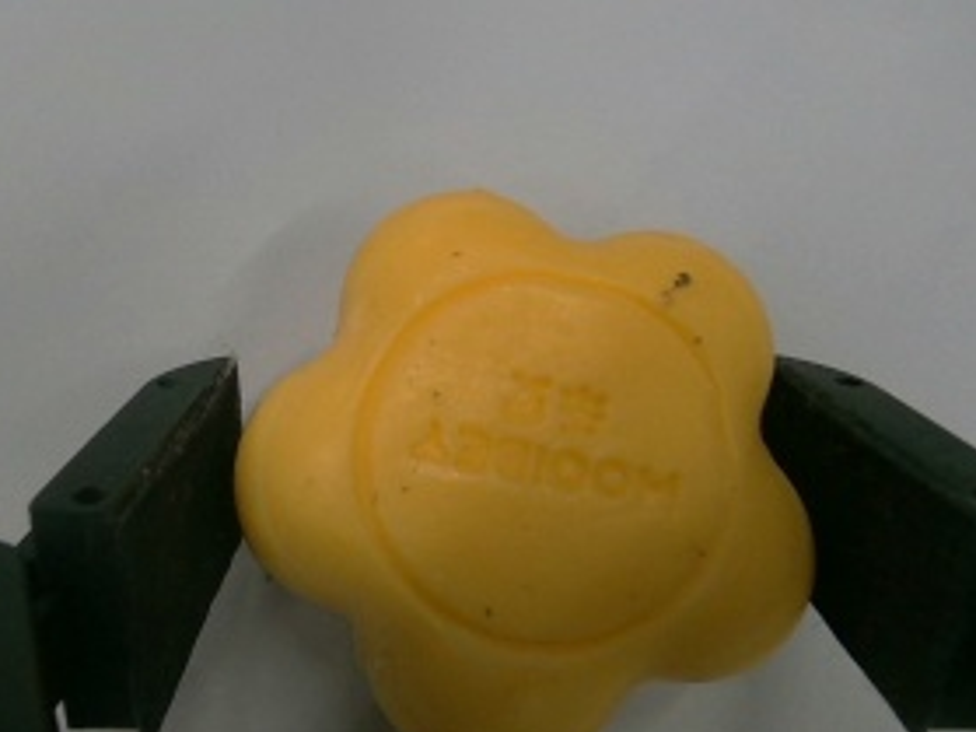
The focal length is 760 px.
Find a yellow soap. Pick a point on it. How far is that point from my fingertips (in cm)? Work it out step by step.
Where the fingertips would meet: at (481, 411), depth ≈ 11.4 cm
Yellow soap: at (515, 492), depth ≈ 6.5 cm
Ahead = object depth − fingertip depth = 6.5 − 11.4 = -4.9 cm
Right of the fingertips ≈ -0.1 cm
Down from the fingertips ≈ 0.4 cm
Distance = √(ahead² + right² + down²) = √((-4.9)² + (-0.1)² + 0.4²) = 4.9 cm
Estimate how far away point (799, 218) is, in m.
0.121
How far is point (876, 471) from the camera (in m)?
0.072
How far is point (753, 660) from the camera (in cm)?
7.1
